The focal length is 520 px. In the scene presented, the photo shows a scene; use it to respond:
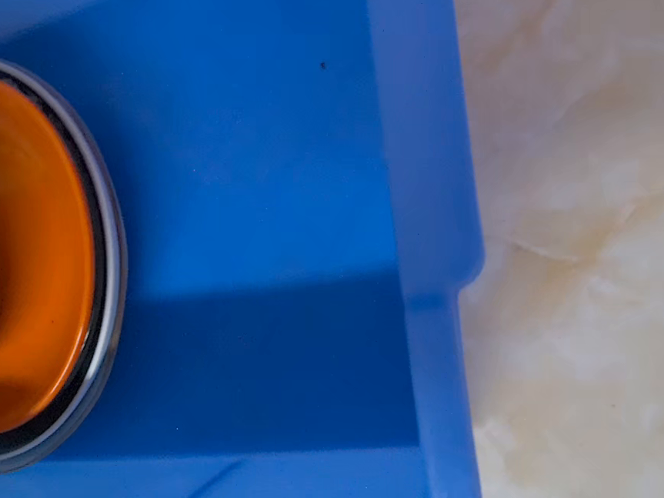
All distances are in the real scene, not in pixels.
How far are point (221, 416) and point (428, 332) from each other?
0.498 ft

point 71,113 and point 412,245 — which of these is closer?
point 412,245

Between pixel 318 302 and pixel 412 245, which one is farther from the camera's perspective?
pixel 318 302

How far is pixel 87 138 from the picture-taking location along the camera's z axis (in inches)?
9.22

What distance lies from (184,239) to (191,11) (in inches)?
4.01

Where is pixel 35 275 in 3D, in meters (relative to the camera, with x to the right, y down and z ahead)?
(-0.134, 0.012, 0.229)

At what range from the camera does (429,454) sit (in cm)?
12.1

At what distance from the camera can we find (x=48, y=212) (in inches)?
8.95

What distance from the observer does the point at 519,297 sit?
20.8cm

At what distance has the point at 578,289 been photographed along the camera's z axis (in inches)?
7.97

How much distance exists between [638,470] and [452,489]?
0.380 feet

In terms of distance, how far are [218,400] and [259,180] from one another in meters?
0.100

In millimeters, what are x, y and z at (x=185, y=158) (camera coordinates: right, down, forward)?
(-71, -40, 253)

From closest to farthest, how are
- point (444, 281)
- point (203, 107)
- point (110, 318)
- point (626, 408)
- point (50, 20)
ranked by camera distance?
point (444, 281) → point (626, 408) → point (110, 318) → point (203, 107) → point (50, 20)

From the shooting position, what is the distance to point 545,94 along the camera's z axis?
209 mm

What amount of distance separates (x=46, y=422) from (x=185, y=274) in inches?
3.54

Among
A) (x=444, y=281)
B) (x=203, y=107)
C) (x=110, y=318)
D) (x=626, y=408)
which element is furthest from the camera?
(x=203, y=107)

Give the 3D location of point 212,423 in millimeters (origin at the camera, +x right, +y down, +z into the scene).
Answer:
(-58, 80, 242)

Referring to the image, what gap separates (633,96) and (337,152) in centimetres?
11.3

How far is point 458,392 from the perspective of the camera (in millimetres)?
121

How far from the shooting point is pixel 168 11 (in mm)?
261

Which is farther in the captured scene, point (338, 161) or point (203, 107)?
point (203, 107)

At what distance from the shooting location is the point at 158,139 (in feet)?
0.847
